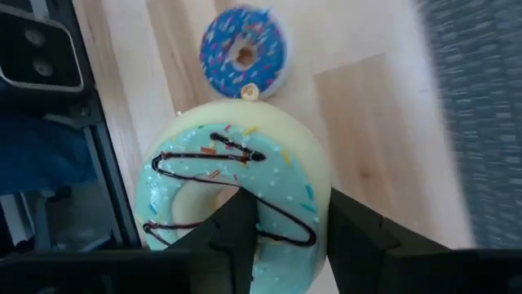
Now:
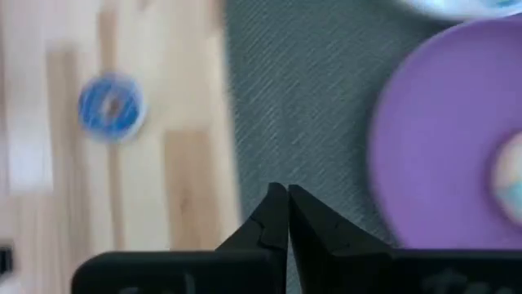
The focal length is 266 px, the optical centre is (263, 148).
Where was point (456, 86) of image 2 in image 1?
out of view
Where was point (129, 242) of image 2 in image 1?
hidden
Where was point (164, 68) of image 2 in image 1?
out of view
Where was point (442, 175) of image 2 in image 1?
out of view
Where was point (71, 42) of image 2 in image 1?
out of view
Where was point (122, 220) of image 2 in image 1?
hidden
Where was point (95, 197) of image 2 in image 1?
hidden
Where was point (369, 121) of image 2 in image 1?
out of view
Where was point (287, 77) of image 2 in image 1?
out of view
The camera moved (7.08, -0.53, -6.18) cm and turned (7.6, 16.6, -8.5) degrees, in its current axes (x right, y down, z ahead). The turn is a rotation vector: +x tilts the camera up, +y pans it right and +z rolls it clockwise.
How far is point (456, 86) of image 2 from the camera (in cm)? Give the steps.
Match in image 1: out of view, so can't triangulate
Estimated depth ≈ 20.9 cm
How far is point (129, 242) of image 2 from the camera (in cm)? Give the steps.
Match in image 1: hidden, so can't triangulate
Estimated depth ≈ 20.6 cm
